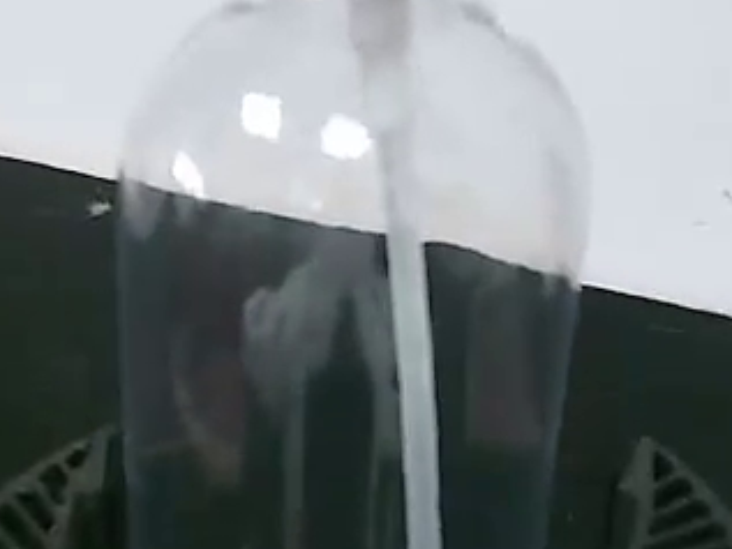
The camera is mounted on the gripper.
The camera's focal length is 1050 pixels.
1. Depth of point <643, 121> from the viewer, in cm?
About 29.1 centimetres
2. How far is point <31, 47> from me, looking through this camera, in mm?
About 371 millimetres
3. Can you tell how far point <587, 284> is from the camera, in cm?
About 29.6 centimetres
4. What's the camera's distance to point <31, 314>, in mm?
About 252 millimetres
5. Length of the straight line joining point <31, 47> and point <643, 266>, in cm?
About 22.4 centimetres
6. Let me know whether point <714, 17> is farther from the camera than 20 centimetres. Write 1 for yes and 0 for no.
1
